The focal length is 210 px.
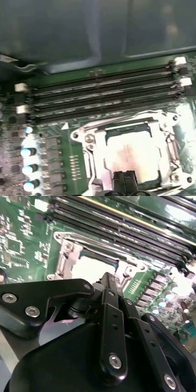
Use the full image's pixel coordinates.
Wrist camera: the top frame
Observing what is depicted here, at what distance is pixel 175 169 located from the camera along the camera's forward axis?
184mm

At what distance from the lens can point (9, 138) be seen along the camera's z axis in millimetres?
203

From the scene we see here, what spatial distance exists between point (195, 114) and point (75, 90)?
0.385ft

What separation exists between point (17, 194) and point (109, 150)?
9.1 cm

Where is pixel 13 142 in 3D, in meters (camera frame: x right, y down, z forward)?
(-0.078, 0.042, 0.202)

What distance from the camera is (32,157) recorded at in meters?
0.199

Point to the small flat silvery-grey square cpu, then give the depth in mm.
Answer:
(129, 155), 186 mm

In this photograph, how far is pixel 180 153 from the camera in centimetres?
19.1

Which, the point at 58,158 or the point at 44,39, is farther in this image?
the point at 58,158

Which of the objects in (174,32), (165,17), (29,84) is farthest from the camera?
(29,84)

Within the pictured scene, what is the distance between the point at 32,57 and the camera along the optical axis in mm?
183

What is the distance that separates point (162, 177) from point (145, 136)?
0.039 metres

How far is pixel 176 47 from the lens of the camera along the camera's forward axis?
7.88 inches

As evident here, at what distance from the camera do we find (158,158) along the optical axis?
0.185 metres

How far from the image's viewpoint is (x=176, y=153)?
0.186 meters

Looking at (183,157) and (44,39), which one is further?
(183,157)

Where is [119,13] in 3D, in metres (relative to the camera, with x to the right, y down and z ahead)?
(0.014, -0.054, 0.135)

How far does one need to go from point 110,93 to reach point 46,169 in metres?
0.092
